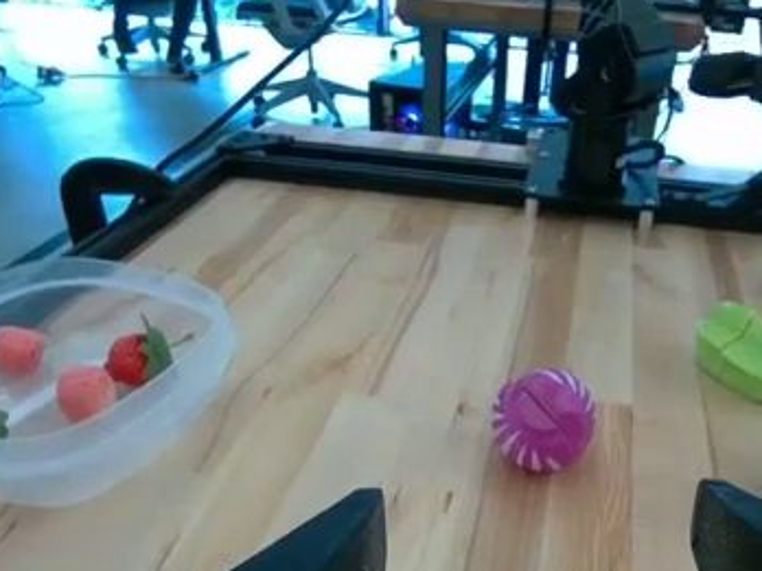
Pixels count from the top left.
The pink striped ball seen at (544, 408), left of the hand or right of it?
right
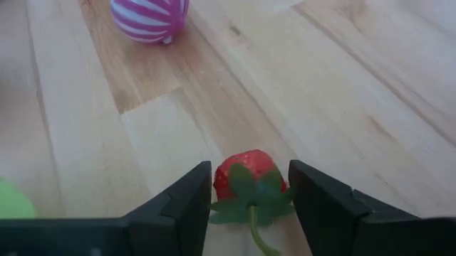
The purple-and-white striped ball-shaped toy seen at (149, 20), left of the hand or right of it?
left
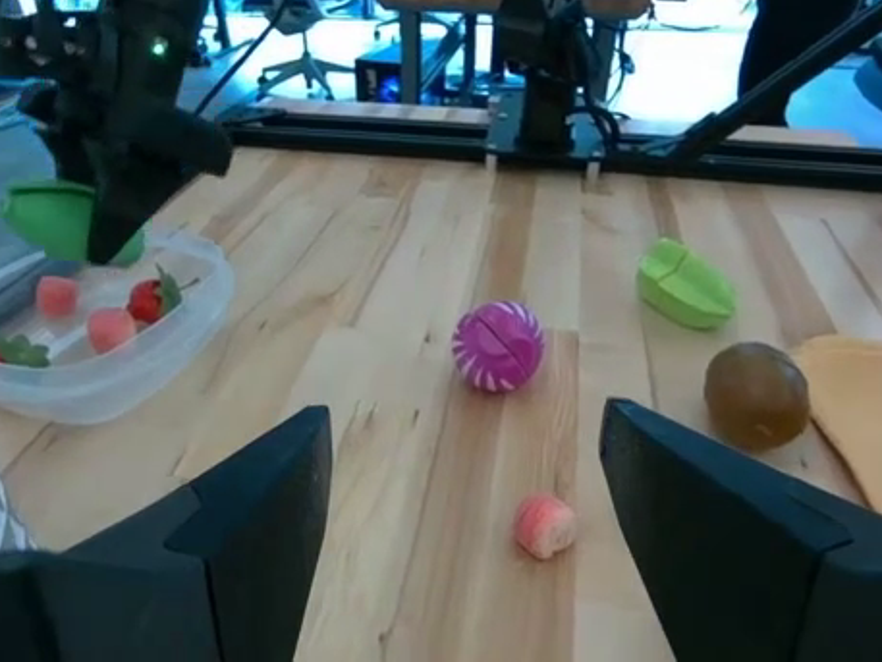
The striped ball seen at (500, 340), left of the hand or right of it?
right
